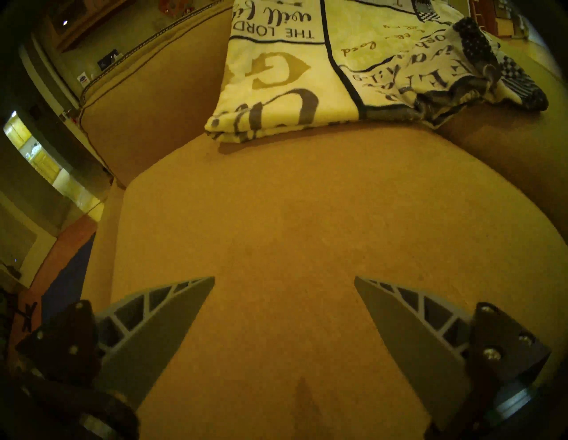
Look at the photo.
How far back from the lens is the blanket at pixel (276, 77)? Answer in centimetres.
40 centimetres or so.
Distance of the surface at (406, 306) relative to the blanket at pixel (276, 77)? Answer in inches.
Looks like 18 inches.
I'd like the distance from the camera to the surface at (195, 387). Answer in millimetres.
171 millimetres or so.
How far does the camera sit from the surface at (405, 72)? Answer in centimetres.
It's roughly 31 centimetres from the lens.
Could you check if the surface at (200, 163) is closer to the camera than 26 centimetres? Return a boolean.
false
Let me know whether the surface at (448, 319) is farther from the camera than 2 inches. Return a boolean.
true
